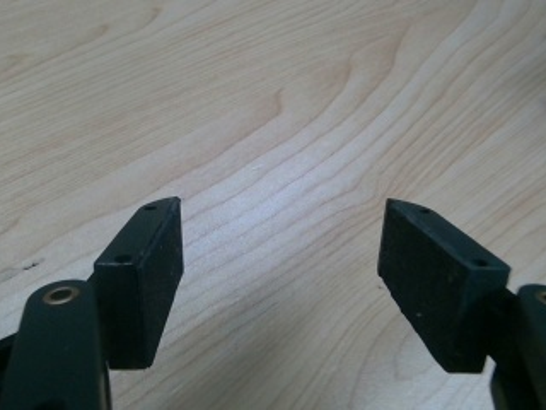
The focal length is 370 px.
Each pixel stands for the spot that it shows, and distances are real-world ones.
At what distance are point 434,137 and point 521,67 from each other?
0.094 m

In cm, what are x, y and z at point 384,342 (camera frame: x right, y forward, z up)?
(3.9, 13.4, -4.9)

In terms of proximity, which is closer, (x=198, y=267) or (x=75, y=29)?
(x=198, y=267)

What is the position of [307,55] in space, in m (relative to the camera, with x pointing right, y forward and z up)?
(0.019, 0.211, 0.085)

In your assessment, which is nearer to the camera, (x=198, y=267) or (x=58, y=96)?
(x=198, y=267)

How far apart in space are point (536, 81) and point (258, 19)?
0.168 meters

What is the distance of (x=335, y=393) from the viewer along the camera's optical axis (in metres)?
0.123

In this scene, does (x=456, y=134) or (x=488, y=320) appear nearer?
(x=488, y=320)

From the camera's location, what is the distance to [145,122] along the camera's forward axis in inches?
6.71

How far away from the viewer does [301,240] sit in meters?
0.150

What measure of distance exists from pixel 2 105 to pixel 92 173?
62 millimetres

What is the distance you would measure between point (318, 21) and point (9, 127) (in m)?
0.181

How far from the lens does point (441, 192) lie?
0.173 meters

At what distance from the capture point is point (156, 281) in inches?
3.07

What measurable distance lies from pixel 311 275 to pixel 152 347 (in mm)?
78

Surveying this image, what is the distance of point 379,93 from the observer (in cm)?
20.2

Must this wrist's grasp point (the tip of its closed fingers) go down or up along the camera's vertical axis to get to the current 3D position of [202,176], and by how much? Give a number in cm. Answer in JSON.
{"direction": "up", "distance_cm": 2.0}

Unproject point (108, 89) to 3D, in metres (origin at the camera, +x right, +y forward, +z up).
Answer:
(-0.082, 0.178, 0.057)

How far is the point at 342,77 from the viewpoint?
0.673 ft

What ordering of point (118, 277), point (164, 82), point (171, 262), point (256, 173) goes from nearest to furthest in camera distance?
point (118, 277) < point (171, 262) < point (256, 173) < point (164, 82)

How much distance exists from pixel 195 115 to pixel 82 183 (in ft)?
0.200

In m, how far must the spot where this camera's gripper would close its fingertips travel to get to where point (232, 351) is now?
0.046

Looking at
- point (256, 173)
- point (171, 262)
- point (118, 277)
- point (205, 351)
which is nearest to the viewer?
point (118, 277)

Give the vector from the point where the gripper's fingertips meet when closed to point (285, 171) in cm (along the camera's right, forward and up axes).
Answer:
(0.4, 5.2, 2.2)

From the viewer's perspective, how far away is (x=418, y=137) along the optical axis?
189 millimetres

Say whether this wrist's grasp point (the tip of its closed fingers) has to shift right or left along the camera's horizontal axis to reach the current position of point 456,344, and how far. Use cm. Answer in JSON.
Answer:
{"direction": "right", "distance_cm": 3.5}

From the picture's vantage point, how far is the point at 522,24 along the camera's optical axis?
10.19 inches
